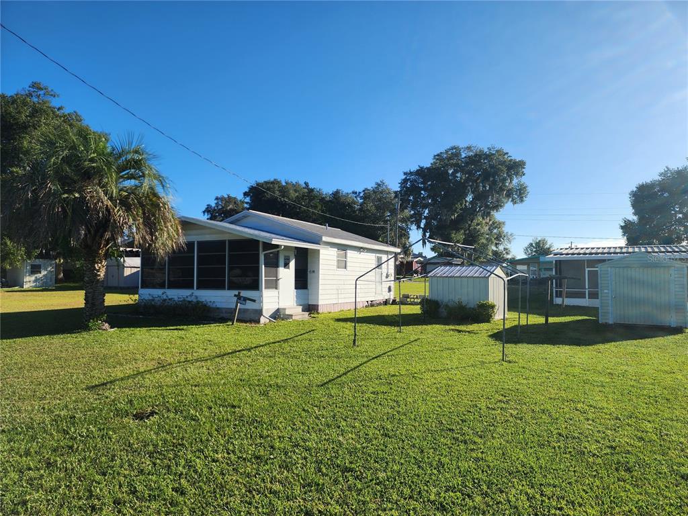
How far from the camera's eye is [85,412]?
4.38 metres

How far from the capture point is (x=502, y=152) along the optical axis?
3819 centimetres

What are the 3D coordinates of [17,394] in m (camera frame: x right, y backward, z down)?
(-4.32, -4.97, 1.81)

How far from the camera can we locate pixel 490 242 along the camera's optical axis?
123ft

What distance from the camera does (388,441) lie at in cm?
364

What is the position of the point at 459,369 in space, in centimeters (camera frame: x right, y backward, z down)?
(193, -626, 186)

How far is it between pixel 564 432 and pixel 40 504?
183 inches

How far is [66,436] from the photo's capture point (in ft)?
12.4

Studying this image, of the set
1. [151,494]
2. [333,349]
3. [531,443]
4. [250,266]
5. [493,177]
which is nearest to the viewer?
[151,494]

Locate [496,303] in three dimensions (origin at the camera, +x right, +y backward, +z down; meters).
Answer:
(5.30, -13.07, 1.58)

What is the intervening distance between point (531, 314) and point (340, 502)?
48.0ft

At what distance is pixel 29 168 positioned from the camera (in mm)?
8820

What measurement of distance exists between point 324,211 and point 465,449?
3715 centimetres

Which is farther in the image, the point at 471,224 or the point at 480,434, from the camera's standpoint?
the point at 471,224

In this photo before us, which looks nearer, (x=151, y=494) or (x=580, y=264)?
(x=151, y=494)

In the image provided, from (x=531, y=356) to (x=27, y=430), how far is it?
774 cm

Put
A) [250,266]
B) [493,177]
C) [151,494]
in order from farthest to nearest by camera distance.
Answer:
[493,177] → [250,266] → [151,494]

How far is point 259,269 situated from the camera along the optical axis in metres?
11.7

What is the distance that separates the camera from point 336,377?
5.76m

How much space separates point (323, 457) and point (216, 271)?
1006cm

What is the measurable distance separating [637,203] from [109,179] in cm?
4358

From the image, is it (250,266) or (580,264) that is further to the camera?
(580,264)

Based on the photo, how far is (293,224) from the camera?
15.6 m
